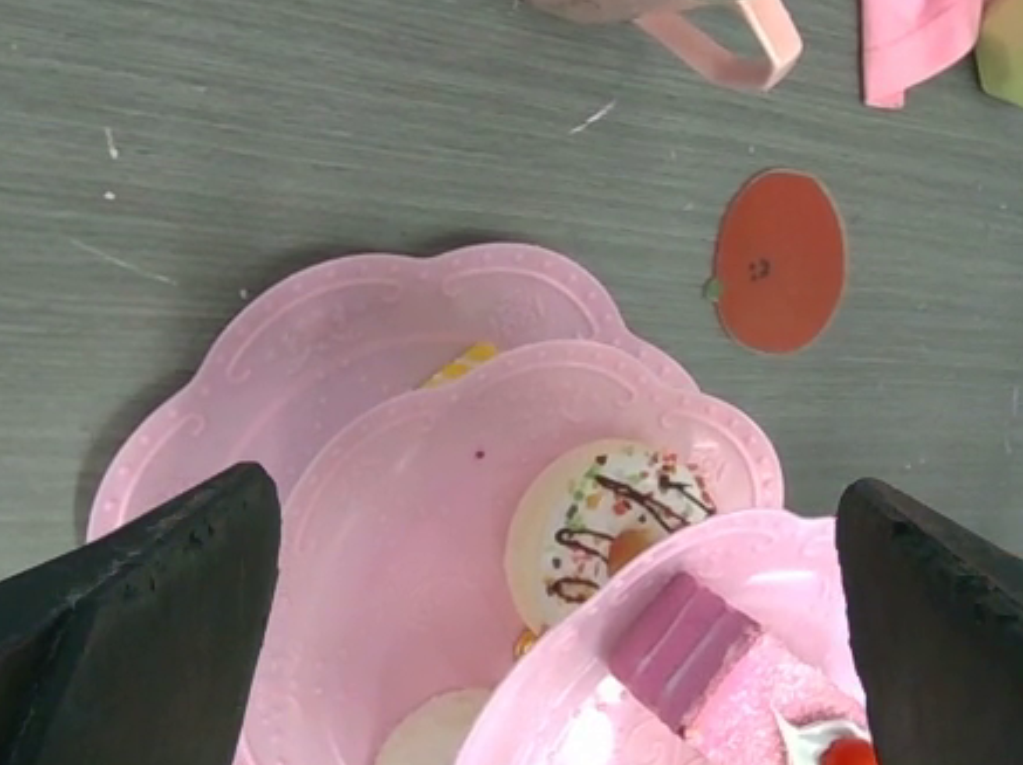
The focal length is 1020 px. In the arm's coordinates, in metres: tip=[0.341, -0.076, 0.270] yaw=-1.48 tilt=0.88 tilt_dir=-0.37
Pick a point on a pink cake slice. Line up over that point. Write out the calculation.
Pink cake slice: pixel (675, 651)
Going straight down, the gripper lands at: (241, 355)
Error right in the image ≈ 0.043 m
Error up in the image ≈ -0.043 m
Image right, in the arm's axes = (cos(yaw), sin(yaw)) = (cos(-1.48), sin(-1.48)) = (0.091, -0.996)
Image up, in the arm's axes = (-sin(yaw), cos(yaw)) = (0.996, 0.091)
Move = error right * image right + error up * image up = 0.043 * (0.091, -0.996) + (-0.043) * (0.996, 0.091) = (-0.039, -0.047) m
Goal = tip + move = (0.341, -0.076) + (-0.039, -0.047) = (0.302, -0.123) m
Length of the move = sqrt((-0.039)^2 + (-0.047)^2) = 0.061 m
Already lined up (within 0.02 m)? 0.061 >= 0.02, so no
